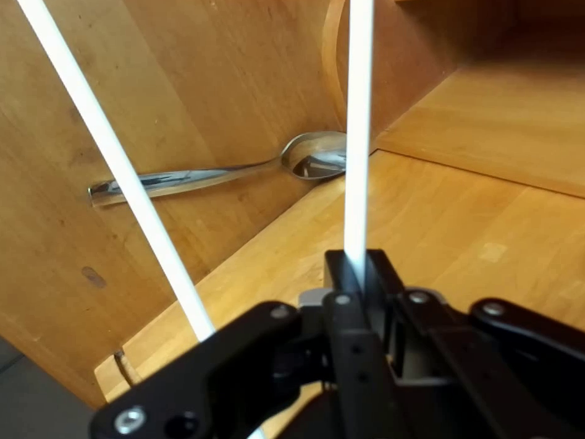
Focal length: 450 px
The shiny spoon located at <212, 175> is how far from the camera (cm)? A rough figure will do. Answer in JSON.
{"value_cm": 32}

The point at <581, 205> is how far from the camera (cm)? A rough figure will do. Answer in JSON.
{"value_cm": 26}

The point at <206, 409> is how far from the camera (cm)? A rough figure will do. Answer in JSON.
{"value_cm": 9}

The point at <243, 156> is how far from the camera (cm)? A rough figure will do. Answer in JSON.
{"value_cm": 34}

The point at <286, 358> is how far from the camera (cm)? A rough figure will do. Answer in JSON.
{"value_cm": 12}

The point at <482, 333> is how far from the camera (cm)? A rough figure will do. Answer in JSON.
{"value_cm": 11}

